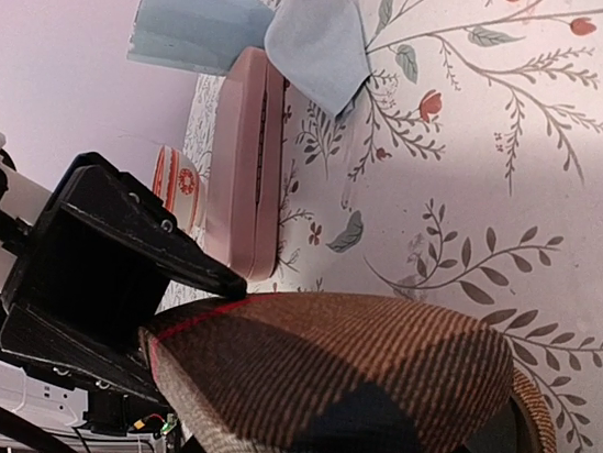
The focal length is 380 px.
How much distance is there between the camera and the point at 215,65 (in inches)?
10.68

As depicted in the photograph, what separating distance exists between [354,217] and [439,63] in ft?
0.240

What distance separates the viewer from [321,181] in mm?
190

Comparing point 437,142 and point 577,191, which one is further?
point 437,142

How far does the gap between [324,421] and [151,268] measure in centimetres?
13.8

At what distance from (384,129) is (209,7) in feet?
0.588

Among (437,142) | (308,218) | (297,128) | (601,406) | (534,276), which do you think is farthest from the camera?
(297,128)

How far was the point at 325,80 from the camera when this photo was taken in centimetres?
16.6

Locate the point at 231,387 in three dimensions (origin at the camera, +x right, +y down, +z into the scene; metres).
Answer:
(-0.012, 0.027, 0.058)

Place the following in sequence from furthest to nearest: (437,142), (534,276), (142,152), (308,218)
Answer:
(142,152), (308,218), (437,142), (534,276)

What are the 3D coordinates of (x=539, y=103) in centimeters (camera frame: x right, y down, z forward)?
(6.6, -3.5, 8.7)

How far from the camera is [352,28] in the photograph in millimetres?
169

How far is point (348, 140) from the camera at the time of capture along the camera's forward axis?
171 millimetres

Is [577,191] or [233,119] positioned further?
[233,119]

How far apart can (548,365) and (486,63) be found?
3.65 inches

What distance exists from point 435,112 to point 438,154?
0.63 inches

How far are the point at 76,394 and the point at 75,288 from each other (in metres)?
0.420

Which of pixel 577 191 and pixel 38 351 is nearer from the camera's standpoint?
pixel 577 191

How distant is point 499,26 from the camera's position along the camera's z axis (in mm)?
99

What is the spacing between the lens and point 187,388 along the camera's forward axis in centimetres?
6.3

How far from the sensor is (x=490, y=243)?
99 millimetres

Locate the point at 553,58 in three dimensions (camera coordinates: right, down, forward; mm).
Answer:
(70, -48, 82)

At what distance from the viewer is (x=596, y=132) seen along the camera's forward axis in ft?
0.233
